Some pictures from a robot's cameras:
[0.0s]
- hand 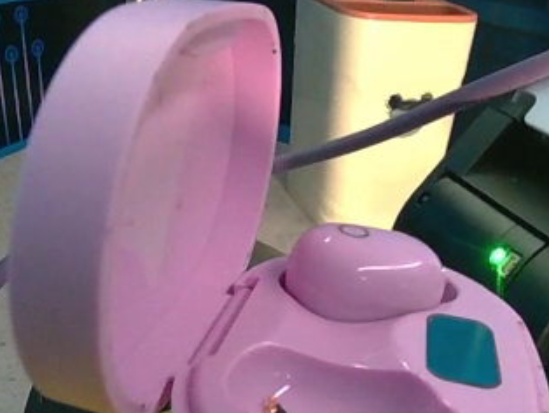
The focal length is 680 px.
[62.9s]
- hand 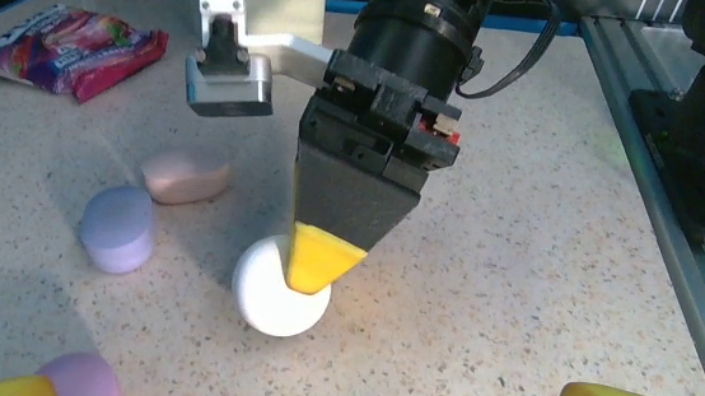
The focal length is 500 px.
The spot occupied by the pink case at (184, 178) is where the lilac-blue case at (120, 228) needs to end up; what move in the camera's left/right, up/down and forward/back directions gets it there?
2.9 centimeters to the right / 3.2 centimeters up / 3.9 centimeters forward
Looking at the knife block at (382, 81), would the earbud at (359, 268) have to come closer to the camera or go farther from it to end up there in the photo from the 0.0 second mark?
Farther
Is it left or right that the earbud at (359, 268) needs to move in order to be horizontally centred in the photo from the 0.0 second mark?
Left
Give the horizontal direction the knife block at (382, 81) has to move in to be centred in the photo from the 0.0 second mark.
Left
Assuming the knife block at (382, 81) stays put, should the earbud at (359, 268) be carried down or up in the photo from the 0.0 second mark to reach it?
Up
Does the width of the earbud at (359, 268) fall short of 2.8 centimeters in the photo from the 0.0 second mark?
Yep
